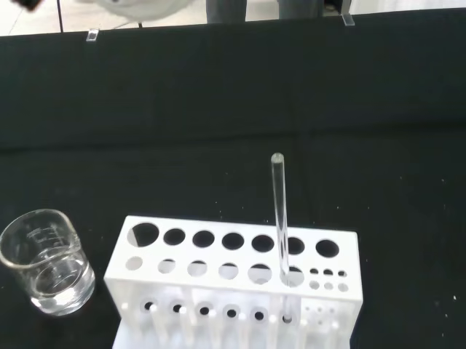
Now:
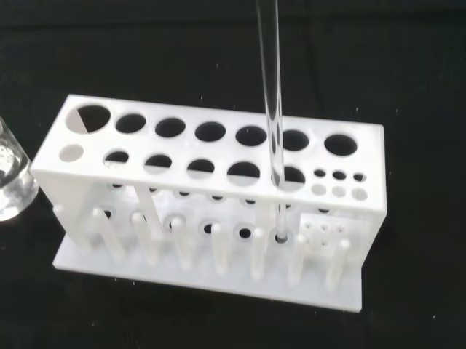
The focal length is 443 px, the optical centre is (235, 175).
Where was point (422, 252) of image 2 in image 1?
[396, 325]
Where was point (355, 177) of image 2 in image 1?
[339, 273]
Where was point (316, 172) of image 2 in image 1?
[311, 270]
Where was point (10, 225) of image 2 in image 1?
[74, 316]
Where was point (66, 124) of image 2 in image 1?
[128, 240]
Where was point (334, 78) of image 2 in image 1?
[319, 183]
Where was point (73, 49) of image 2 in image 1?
[111, 165]
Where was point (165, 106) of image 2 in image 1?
[198, 222]
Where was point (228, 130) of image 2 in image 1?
[246, 239]
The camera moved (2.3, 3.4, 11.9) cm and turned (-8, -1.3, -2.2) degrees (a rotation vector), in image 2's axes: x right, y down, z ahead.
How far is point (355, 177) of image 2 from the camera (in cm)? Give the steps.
Match in image 1: (339, 273)
Lens distortion: small
Without the rotation = (339, 273) rotated by (8, 1.3, 2.2) degrees = (345, 214)
Parallax in y = 214 - 177 = 37 px
Pixels from centre = 214 - 175 = 39 px
Depth = (focal length × move down - pixels from centre × move ahead) / parallax = (443 × 3.4 - 39 × 11.9) / 37 = (1506.2 - 464.1) / 37 = 1042.1 / 37 = 28.2 cm
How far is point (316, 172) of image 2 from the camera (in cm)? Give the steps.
Match in image 1: (311, 270)
Lens distortion: small
Without the rotation = (311, 270) rotated by (8, 1.3, 2.2) degrees = (317, 210)
Parallax in y = 210 - 172 = 38 px
Pixels from centre = 210 - 175 = 35 px
Depth = (focal length × move down - pixels from centre × move ahead) / parallax = (443 × 3.4 - 35 × 11.9) / 38 = (1506.2 - 416.5) / 38 = 1089.7 / 38 = 28.7 cm
